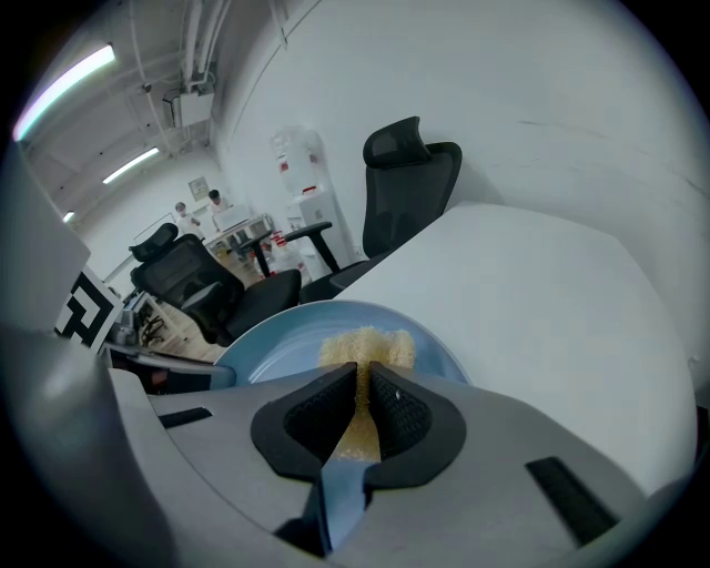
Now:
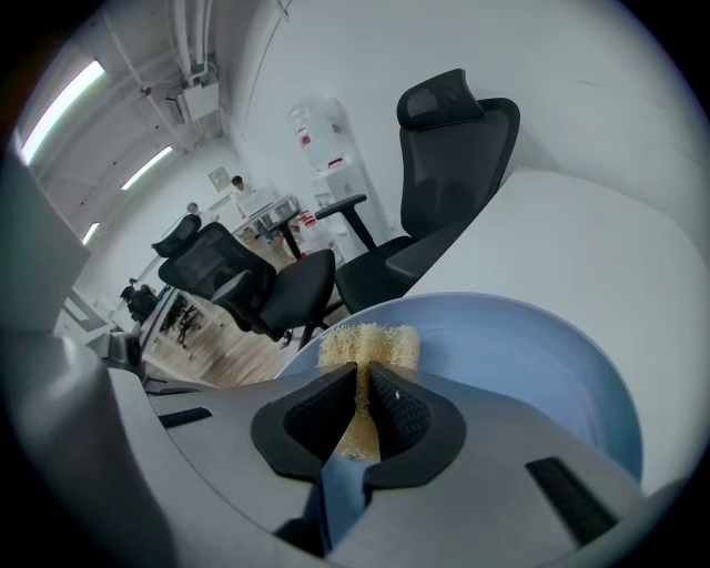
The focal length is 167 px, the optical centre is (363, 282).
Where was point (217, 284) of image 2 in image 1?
[187, 294]
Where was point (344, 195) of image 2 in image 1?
[314, 221]
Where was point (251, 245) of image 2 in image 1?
[222, 260]
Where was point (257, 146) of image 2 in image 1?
[240, 163]
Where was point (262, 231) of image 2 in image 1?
[234, 246]
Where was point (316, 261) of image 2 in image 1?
[284, 280]
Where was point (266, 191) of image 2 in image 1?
[243, 207]
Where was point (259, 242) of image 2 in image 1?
[230, 257]
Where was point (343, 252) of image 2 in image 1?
[311, 272]
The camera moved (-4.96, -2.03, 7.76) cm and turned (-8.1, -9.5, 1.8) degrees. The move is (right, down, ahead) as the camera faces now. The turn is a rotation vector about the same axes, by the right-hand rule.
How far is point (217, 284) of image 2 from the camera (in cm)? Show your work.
Same point in image 1: (187, 294)
Lens distortion: too large to triangulate
Estimated depth ≈ 73.7 cm
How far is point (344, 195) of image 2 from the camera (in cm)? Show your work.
Same point in image 1: (314, 221)
Lens distortion: small
Corrected for the turn = (314, 221) rotated by (8.1, 9.5, -1.8) degrees = (339, 197)
Disparity in x = 339 - 344 = -5 px, too small to triangulate
Estimated depth ≈ 99.0 cm
